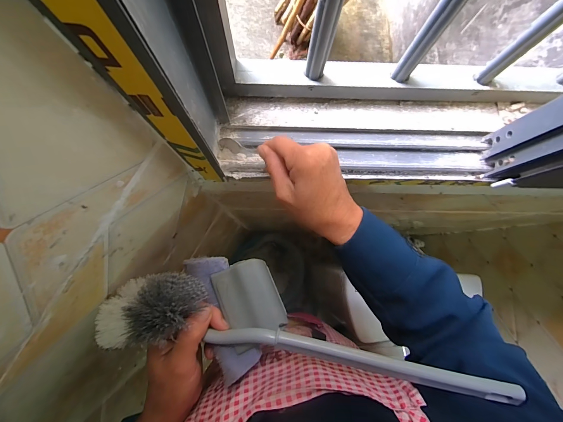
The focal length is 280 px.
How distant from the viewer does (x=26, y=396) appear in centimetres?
23.6

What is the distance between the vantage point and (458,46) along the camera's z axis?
1.085 m

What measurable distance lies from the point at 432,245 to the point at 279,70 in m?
1.144

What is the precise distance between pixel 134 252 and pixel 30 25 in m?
0.211

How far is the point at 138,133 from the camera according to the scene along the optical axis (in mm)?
189

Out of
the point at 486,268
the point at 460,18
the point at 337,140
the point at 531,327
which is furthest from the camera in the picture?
the point at 460,18

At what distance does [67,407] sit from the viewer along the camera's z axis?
34.0 cm

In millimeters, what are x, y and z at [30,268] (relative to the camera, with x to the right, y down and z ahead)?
(-147, 33, 162)

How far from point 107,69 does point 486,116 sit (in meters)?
0.440

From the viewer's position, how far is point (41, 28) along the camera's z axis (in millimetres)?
106

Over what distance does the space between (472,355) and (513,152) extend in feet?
0.726

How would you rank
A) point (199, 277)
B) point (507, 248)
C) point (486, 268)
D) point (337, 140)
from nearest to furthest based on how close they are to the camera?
point (199, 277) < point (337, 140) < point (507, 248) < point (486, 268)

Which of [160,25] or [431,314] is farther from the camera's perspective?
[431,314]

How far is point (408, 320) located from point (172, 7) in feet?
1.140

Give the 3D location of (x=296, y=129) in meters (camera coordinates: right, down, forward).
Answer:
(0.018, -0.104, 0.352)

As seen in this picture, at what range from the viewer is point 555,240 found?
0.689m

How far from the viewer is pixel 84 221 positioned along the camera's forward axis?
185 mm

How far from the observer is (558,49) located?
27.46 inches

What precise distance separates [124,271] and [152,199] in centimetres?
8.5

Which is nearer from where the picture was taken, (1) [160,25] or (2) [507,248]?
(1) [160,25]

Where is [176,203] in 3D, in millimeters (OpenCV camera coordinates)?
(-117, -8, 309)

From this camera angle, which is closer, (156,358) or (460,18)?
(156,358)

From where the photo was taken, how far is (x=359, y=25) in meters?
1.713
